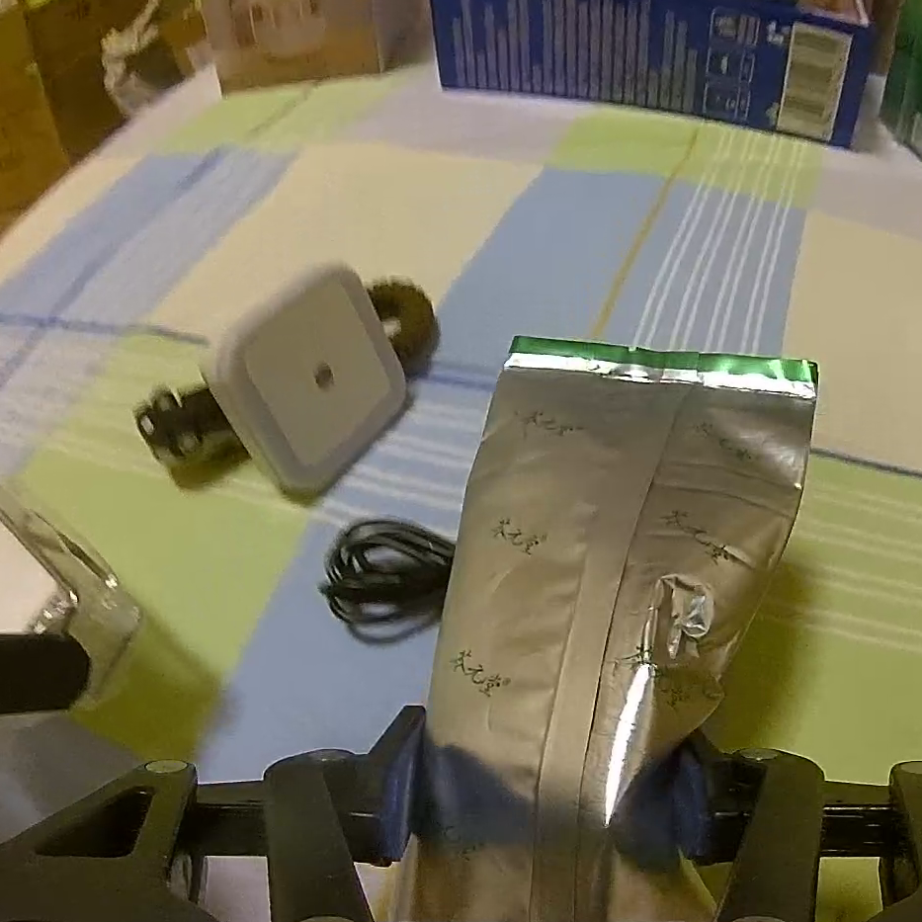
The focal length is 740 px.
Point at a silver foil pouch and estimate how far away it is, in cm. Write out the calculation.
Location: (633, 488)
Edges: (444, 609), (728, 662)
Size in pixels = √((728 - 444)² + (662 - 609)²) = 289 px
Physical size ≈ 5.1 cm
Depth = focal length · physical size / size in pixels = 740 · 5.1 / 289 = 13.1 cm
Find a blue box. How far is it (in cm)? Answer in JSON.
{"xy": [633, 41], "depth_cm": 37.7}
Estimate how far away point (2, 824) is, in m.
0.181
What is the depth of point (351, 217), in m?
0.350
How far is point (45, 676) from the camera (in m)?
0.139
